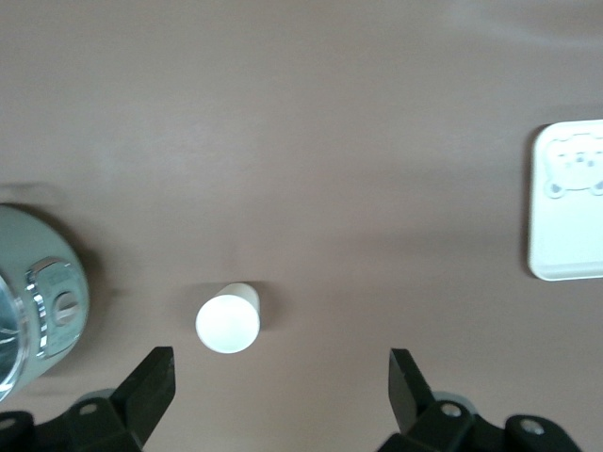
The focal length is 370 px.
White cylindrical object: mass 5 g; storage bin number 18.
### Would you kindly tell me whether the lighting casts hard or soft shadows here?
Mostly soft shadows

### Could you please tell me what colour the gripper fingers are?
Black

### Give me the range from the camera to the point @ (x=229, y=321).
45.0 cm

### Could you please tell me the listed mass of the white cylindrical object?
5 g

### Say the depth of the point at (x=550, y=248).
51.9 cm

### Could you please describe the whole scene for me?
A plain, greyish-beige surface holds a small white cylindrical object near the middle, a pale green rounded device cut off at the left edge, and a pale rounded rectangular item with a bear design at the right edge. Two black gripper fingers reach in from the bottom of the photo.

